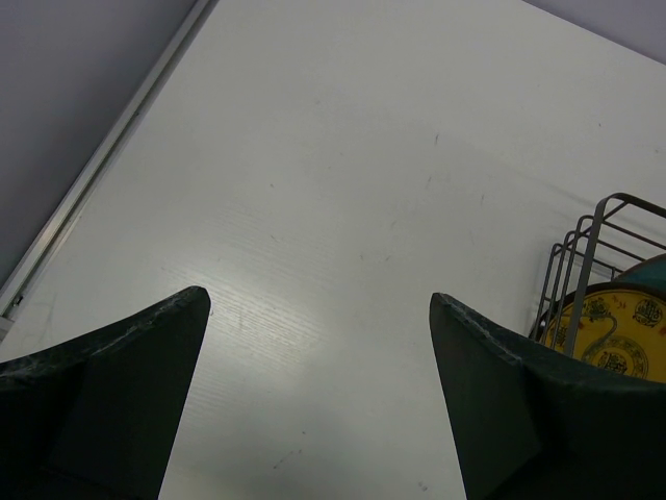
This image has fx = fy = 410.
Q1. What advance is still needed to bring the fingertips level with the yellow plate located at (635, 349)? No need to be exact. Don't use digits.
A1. Seventy-four millimetres

